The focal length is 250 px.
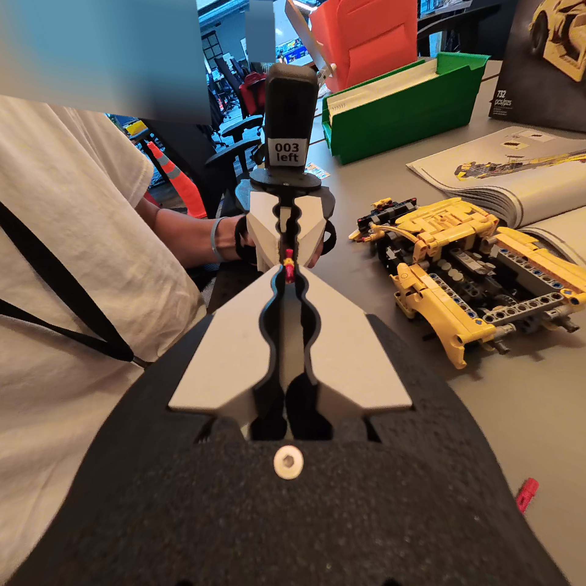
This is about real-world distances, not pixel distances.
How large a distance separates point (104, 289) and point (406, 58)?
1.173m

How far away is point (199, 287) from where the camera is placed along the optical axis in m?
0.450

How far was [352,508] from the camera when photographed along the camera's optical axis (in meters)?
0.043

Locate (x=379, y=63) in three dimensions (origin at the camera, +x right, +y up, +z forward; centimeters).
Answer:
(30.2, 79.9, 85.4)

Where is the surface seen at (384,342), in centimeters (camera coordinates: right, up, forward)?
(3.1, -1.7, 8.3)

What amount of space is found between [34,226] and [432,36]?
12.065ft

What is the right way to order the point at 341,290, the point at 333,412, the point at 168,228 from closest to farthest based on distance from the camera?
the point at 333,412 < the point at 341,290 < the point at 168,228

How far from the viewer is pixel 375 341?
0.083 metres

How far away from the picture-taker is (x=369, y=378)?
71 mm

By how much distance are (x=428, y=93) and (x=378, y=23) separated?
593 millimetres

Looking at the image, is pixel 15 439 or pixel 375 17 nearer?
pixel 15 439

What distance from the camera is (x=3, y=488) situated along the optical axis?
153 millimetres

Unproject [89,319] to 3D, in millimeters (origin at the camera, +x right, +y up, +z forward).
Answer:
(-175, -23, 212)

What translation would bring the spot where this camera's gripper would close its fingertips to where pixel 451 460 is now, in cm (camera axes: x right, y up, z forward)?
(3.5, -5.1, -9.9)

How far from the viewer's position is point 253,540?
40 mm

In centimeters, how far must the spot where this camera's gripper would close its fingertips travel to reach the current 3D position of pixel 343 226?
27.2

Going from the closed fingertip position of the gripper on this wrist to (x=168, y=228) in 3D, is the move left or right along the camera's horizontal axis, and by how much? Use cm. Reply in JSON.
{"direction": "left", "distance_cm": 19.7}

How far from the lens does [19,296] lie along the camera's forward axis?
0.589 feet

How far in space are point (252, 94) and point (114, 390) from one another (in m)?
3.296

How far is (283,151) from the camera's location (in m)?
0.249

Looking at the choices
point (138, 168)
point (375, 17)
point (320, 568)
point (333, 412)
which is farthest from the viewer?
point (375, 17)

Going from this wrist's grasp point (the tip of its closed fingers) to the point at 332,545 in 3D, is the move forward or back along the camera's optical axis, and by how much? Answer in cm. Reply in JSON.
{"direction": "back", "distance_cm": 11.3}

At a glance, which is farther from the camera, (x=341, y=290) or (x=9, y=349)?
(x=341, y=290)

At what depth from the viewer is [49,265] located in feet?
0.633

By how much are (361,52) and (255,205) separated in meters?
1.014

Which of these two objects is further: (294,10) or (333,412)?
(294,10)
